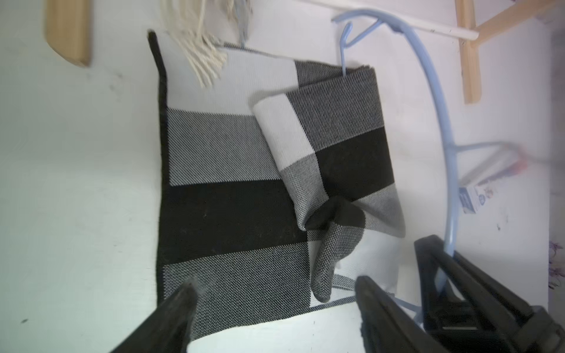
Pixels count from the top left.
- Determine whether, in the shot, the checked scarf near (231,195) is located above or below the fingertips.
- above
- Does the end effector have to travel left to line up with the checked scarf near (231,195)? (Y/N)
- Y
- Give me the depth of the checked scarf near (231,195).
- 0.221 m
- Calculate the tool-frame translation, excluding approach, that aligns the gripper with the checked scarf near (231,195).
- left: 0.053 m, then down: 0.031 m
